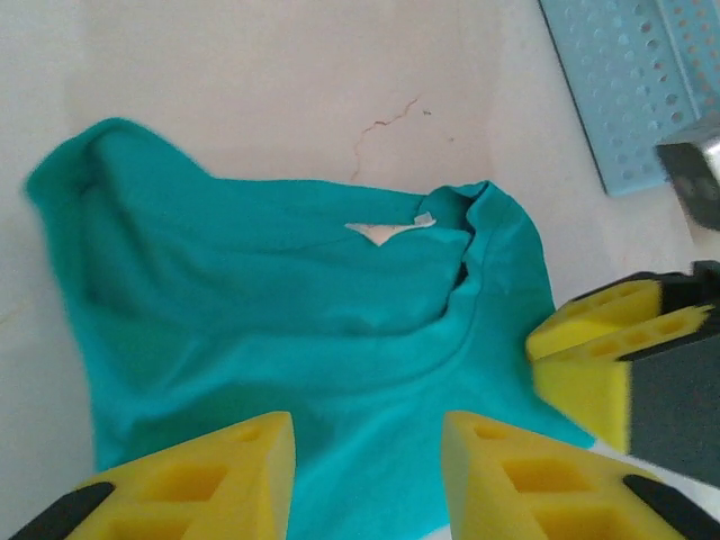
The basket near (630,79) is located 0.396 m from the end effector's fingertips.
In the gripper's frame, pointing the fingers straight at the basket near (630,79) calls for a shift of 0.218 m right and 0.057 m up.
